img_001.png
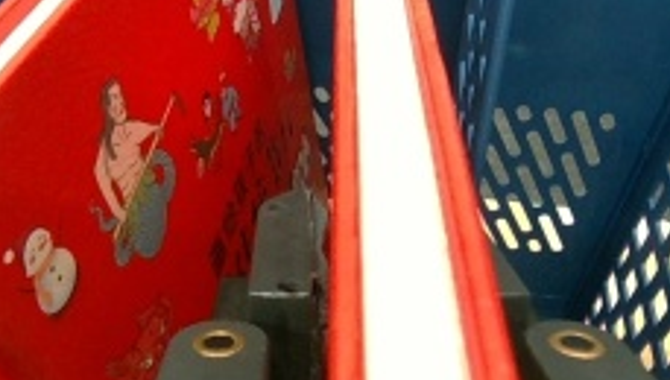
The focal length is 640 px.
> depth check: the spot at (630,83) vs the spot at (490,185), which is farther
The spot at (490,185)
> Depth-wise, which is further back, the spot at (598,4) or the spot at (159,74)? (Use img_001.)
The spot at (598,4)
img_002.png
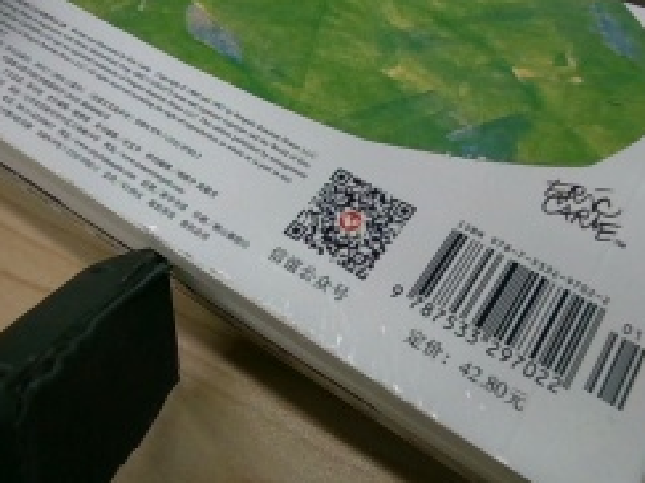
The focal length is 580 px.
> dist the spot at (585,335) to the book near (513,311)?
Roughly 0.009 metres
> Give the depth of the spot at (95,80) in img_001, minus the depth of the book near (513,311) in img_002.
0.031 metres
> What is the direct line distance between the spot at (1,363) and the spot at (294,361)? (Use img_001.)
Roughly 0.033 metres
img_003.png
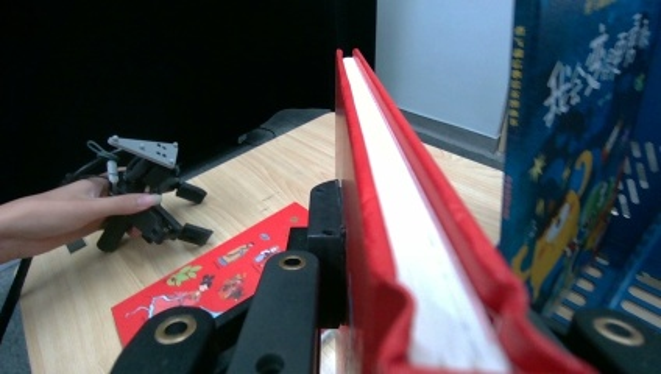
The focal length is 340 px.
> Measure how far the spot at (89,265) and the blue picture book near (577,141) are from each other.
Roughly 0.539 metres
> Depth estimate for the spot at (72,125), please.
Roughly 1.204 metres
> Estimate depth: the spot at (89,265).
Roughly 0.436 metres
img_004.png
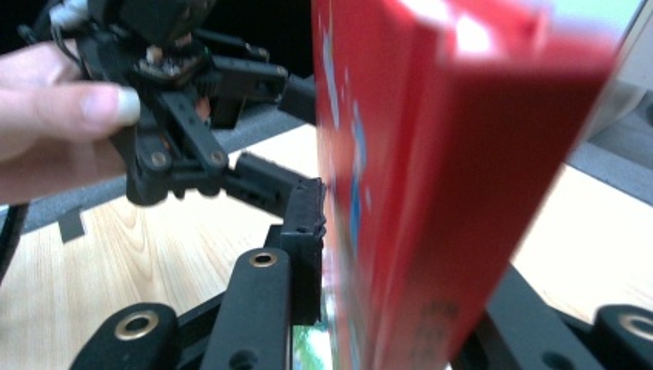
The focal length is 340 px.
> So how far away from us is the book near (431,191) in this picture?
Roughly 0.035 metres
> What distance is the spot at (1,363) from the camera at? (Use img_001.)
Roughly 0.066 metres
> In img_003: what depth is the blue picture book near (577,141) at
Roughly 0.227 metres
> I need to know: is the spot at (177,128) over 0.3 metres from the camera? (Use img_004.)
No
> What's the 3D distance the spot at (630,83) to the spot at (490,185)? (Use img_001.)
Roughly 0.072 metres
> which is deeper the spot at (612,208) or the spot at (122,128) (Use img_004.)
The spot at (612,208)
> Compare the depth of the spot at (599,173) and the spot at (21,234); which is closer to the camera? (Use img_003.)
The spot at (599,173)
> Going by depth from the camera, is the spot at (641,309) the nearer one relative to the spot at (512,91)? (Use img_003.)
No
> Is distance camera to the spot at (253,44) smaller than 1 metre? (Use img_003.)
No
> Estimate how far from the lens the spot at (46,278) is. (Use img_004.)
Roughly 0.314 metres
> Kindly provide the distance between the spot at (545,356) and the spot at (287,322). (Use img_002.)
Roughly 0.032 metres
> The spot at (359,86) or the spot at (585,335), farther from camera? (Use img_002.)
The spot at (359,86)
